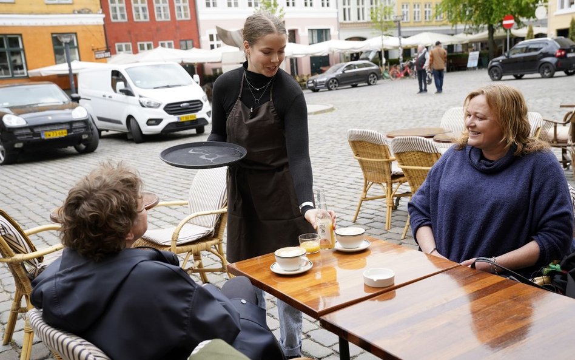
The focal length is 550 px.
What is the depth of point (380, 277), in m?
2.227
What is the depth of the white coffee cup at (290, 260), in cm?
246.7
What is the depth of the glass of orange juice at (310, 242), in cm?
270.1
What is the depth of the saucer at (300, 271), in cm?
247.1
